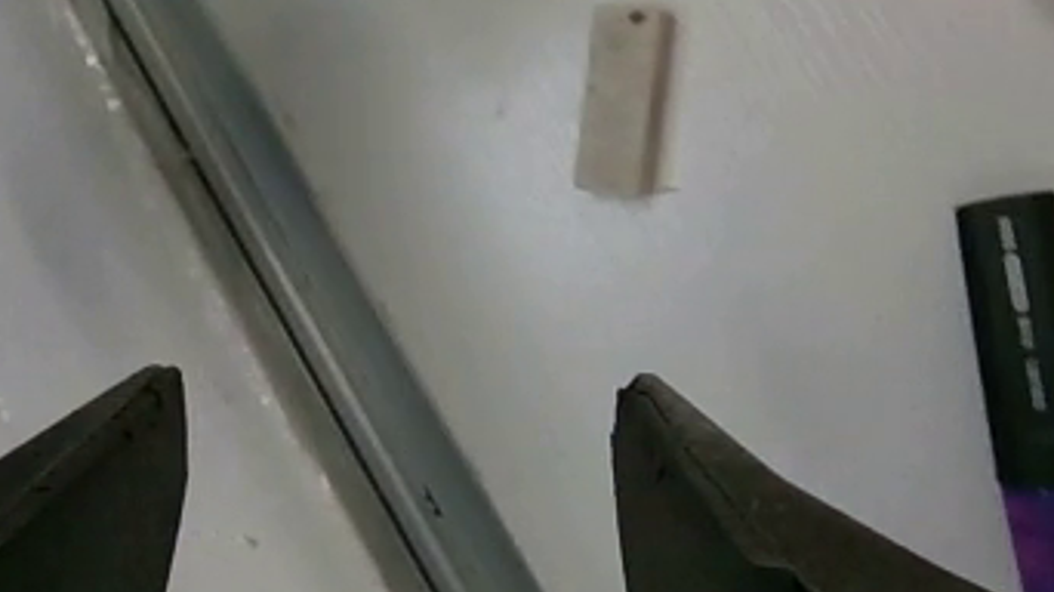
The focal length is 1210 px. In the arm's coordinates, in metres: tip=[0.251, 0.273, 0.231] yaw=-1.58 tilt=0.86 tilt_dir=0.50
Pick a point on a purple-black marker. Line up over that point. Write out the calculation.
Purple-black marker: pixel (1037, 349)
Going straight down, the gripper lands at: (817, 212)
Offset right in the picture ≈ 0.057 m
Offset up in the picture ≈ -0.029 m
Picture right, in the arm's axes = (cos(yaw), sin(yaw)) = (cos(-1.58), sin(-1.58)) = (-0.009, -1.000)
Picture up, in the arm's axes = (-sin(yaw), cos(yaw)) = (1.000, -0.009)
Move = offset right × picture right + offset up × picture up = 0.057 × (-0.009, -1.000) + (-0.029) × (1.000, -0.009) = (-0.030, -0.057) m
Target = tip + move = (0.251, 0.273) + (-0.030, -0.057) = (0.221, 0.216) m
Distance to move = √((-0.030)² + (-0.057)²) = 0.064 m
Lined up before the move (within 0.02 m)? 0.064 ≥ 0.02, so no
